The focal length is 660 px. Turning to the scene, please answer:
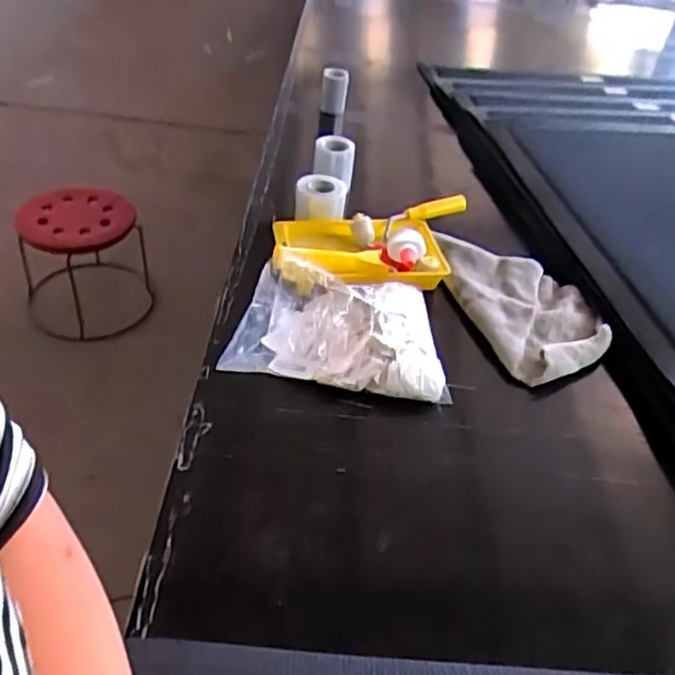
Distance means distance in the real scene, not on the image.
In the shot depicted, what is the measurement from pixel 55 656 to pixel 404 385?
1.289 feet

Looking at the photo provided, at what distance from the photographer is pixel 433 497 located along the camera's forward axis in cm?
56.4

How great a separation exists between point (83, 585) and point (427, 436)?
1.149 feet

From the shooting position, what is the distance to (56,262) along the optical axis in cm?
202.7

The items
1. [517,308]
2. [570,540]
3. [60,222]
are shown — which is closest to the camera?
[570,540]

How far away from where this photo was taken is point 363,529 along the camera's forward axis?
54.5cm

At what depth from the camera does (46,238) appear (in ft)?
5.936

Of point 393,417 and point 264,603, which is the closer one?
point 264,603

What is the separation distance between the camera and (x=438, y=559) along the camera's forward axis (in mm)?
535

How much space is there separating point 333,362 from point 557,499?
241 mm

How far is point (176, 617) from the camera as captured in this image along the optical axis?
21.10 inches

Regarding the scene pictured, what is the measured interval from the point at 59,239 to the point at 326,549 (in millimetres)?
1503

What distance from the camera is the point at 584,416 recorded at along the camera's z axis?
668 millimetres

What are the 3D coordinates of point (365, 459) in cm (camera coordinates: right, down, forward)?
(2.5, 11.2, 60.8)

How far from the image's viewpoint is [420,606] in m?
0.524

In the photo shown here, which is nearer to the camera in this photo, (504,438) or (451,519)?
(451,519)

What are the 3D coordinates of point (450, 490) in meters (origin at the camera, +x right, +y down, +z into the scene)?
(0.097, 0.131, 0.567)

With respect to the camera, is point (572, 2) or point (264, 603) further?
point (572, 2)

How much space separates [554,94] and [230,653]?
1055mm

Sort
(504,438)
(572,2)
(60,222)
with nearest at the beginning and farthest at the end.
(504,438), (572,2), (60,222)

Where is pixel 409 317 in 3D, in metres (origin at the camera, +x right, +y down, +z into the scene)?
(0.074, -0.021, 0.684)

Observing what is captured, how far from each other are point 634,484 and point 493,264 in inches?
12.01

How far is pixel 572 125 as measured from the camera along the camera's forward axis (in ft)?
3.452
